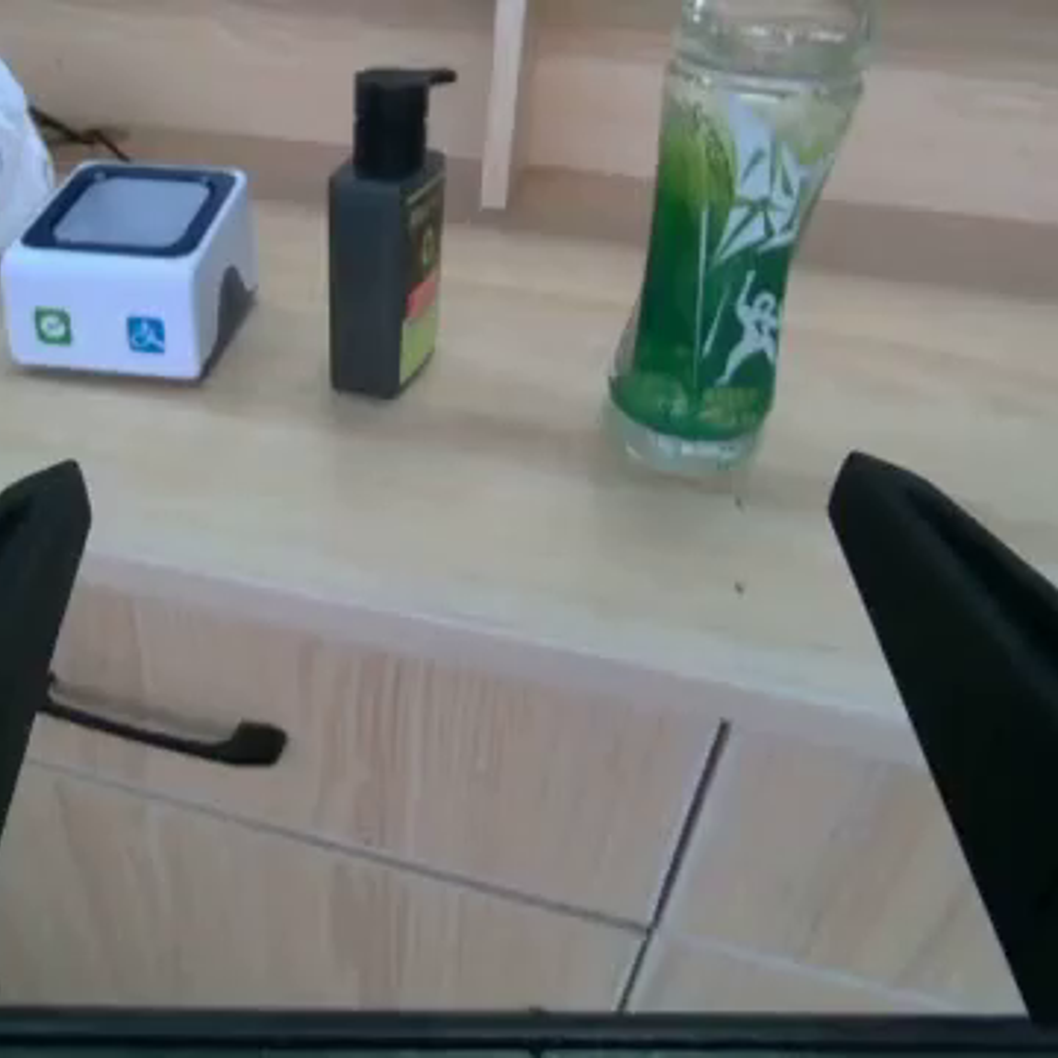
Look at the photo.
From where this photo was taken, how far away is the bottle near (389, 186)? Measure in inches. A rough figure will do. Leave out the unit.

15

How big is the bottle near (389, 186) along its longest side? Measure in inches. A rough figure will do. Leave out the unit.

5

